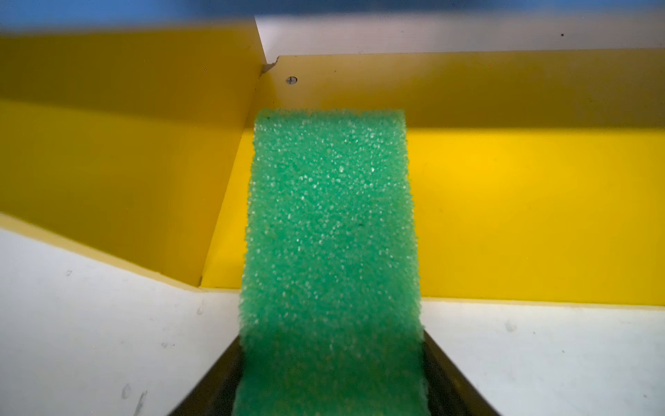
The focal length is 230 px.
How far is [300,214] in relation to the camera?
0.090 m

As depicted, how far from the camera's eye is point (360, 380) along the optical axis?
0.075 metres

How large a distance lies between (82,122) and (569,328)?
0.221 m

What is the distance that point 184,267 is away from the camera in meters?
0.116

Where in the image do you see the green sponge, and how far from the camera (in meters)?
(331, 234), 0.089 meters

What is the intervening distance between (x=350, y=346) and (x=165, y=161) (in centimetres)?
10.3

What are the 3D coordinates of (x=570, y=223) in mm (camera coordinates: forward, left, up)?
(134, -138, -11)

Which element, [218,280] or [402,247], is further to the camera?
[218,280]

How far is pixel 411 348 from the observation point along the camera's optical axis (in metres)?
0.079

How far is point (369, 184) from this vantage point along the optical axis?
0.096 meters

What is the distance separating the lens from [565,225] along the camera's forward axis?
13.4 cm

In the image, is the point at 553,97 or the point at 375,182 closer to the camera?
the point at 375,182

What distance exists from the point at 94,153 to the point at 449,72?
9.19 inches

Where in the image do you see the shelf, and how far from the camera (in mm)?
[539,216], 137 mm

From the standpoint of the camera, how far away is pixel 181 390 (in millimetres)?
116

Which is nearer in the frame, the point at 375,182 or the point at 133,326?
the point at 375,182

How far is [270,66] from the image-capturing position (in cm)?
21.4

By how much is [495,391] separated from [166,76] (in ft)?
0.665

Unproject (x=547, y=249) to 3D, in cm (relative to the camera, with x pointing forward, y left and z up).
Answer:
(12.8, -11.9, -2.4)
